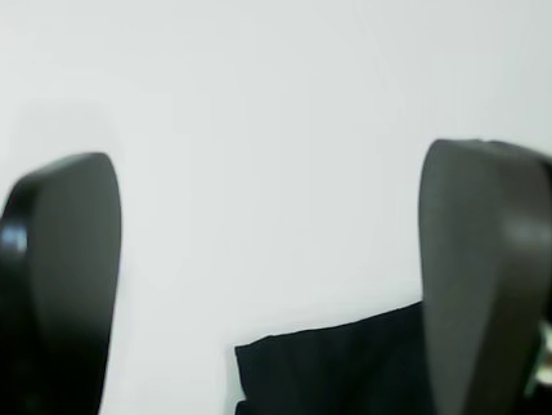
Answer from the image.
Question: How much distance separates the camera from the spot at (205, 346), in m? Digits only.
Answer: 0.26

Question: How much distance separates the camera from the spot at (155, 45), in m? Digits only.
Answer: 0.27

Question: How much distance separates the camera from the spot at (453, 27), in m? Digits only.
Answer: 0.32

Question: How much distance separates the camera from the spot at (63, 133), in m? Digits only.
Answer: 0.25

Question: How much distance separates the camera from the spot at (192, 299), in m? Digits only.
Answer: 0.26

